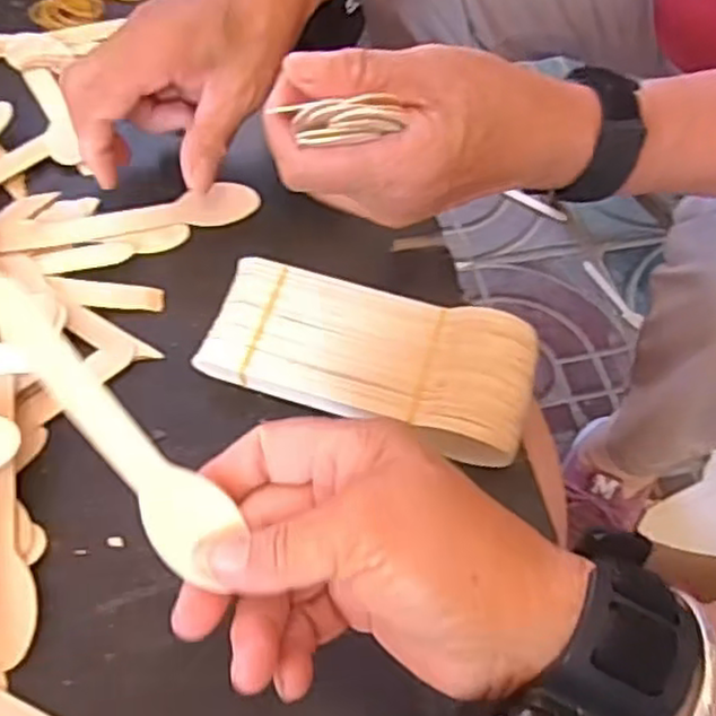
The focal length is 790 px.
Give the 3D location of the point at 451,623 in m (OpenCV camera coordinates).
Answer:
(0.027, 0.076, 0.227)

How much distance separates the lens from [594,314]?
3.483 ft

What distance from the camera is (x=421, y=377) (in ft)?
1.28

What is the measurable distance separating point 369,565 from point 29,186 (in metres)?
0.33

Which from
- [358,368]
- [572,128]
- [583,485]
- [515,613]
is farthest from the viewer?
[583,485]

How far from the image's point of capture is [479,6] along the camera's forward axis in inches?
25.05

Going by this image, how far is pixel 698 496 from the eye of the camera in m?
0.91

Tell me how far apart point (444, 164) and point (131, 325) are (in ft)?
0.61

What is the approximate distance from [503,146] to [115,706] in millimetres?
277

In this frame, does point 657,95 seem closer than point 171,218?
Yes

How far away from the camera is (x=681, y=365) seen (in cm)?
53.9

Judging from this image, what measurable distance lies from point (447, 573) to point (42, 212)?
32.4 cm

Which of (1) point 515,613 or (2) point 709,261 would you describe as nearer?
(1) point 515,613

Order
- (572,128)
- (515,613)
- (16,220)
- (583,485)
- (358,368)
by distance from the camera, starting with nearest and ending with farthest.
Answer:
(515,613) → (572,128) → (358,368) → (16,220) → (583,485)

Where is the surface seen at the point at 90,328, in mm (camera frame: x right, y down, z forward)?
(-135, -15, 400)

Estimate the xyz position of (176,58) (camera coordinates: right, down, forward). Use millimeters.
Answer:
(-90, -149, 399)

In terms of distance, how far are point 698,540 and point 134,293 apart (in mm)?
716

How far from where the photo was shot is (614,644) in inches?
8.81

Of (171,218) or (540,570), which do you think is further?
(171,218)

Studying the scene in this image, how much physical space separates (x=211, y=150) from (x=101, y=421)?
199 millimetres

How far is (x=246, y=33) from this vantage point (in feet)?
1.33

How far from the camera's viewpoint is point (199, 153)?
0.42m

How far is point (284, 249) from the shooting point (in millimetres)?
453
